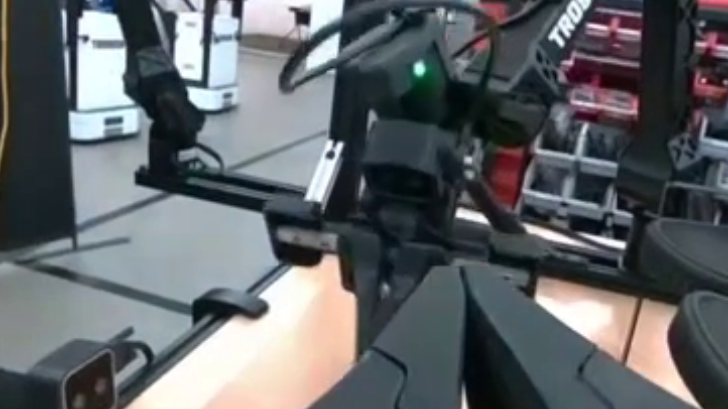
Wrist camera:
1. Are the camera and the point at (x=547, y=194) more than 1 meter apart?
Yes.
2. Depth estimate for the point at (x=283, y=309), please. Report lengths in meters.
0.57
3. Estimate the distance between the camera and the point at (x=9, y=152). Report lengths in meters.
2.11
4. Can you tell me which is farther away, the point at (x=724, y=160) or the point at (x=212, y=335)?
point at (x=724, y=160)
5. Tell me how far into the scene the point at (x=27, y=172) sits, measured from the camera. Report lengths in meters.
2.18
6. Where along the depth axis is the point at (x=628, y=383), counting from the camera? Report lengths in meters.
0.06
